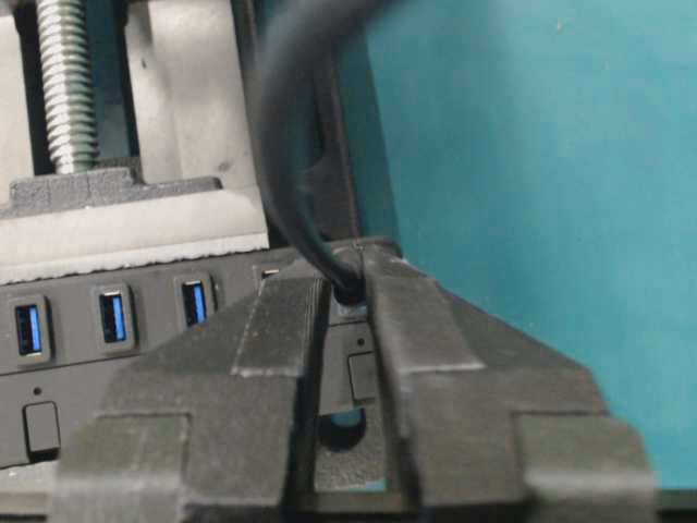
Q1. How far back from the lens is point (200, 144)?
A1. 8.5 in

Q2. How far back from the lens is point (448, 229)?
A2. 10.0 in

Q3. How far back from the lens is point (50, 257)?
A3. 7.2 in

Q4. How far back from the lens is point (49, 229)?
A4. 7.3 in

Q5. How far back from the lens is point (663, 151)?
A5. 10.4 in

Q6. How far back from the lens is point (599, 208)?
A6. 10.2 in

